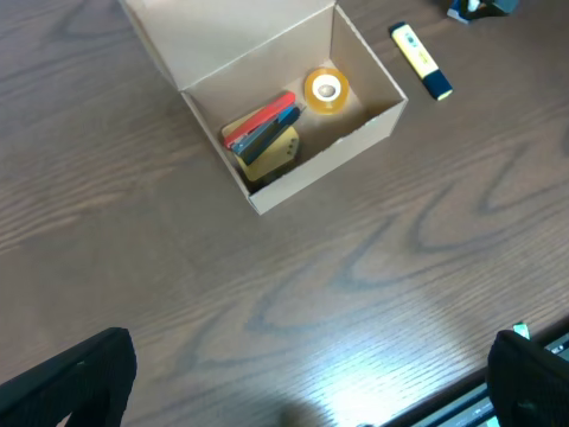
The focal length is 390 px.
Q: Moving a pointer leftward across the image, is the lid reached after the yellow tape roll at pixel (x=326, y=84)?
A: Yes.
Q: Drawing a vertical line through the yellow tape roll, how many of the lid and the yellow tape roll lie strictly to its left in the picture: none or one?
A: One.
